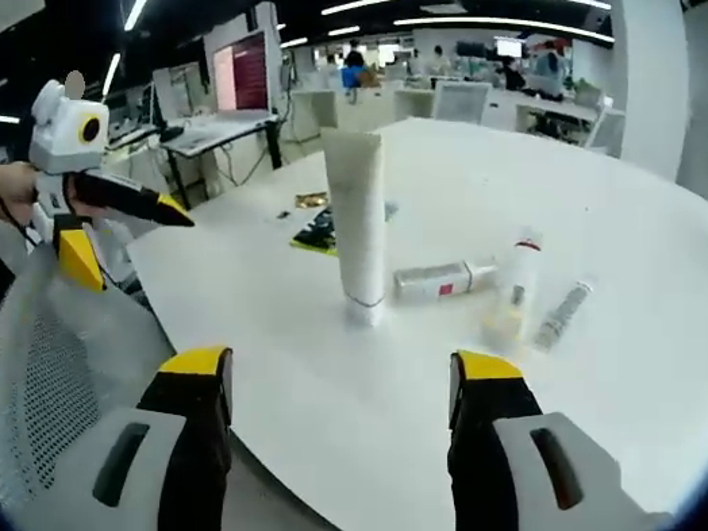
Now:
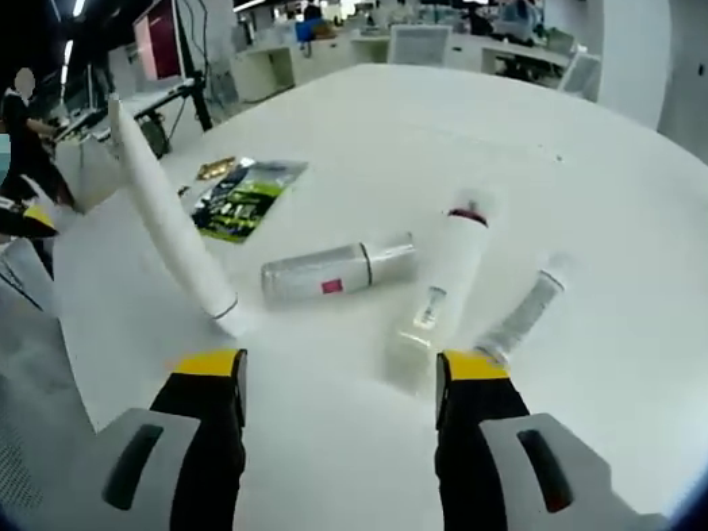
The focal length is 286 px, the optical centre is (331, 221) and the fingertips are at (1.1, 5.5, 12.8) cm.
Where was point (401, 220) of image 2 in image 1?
[480, 250]
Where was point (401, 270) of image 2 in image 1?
[489, 282]
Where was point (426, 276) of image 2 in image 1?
[505, 286]
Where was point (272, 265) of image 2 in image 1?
[402, 272]
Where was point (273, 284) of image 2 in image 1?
[402, 286]
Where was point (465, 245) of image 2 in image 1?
[529, 266]
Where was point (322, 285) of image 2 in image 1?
[440, 288]
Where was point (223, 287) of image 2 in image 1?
[377, 284]
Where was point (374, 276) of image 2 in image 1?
[473, 284]
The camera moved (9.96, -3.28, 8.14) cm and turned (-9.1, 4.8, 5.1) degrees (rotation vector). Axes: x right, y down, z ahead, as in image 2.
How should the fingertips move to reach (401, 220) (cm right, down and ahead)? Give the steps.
Same point in image 1: (480, 250)
Lens distortion: too large to triangulate
Depth ≈ 28.2 cm
Right of the camera ≈ 7.1 cm
Down from the camera ≈ 0.0 cm
From the fingertips = (right, down, depth) − fingertips = (7.1, 0.0, 28.2) − (1.1, 5.5, 12.8) = (6.0, -5.5, 15.4) cm
Would the fingertips close on that exact spot? no
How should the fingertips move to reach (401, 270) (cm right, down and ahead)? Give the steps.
Same point in image 1: (489, 282)
Lens distortion: too large to triangulate
Depth ≈ 22.1 cm
Right of the camera ≈ 5.6 cm
Down from the camera ≈ 4.0 cm
From the fingertips = (right, down, depth) − fingertips = (5.6, 4.0, 22.1) − (1.1, 5.5, 12.8) = (4.5, -1.5, 9.3) cm
Would the fingertips close on that exact spot? no
